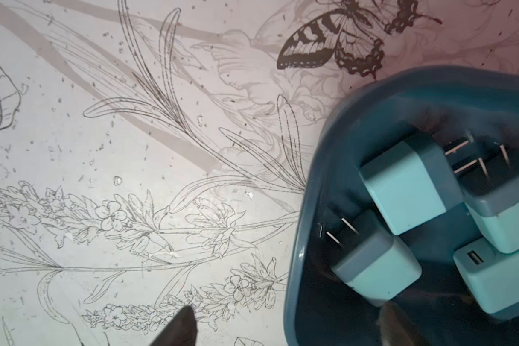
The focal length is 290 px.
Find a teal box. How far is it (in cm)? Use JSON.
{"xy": [411, 181], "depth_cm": 16.0}
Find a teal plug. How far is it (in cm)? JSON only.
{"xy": [505, 282], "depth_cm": 18.7}
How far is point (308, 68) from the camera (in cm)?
16.9
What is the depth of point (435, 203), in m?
0.164
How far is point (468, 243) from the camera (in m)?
0.207
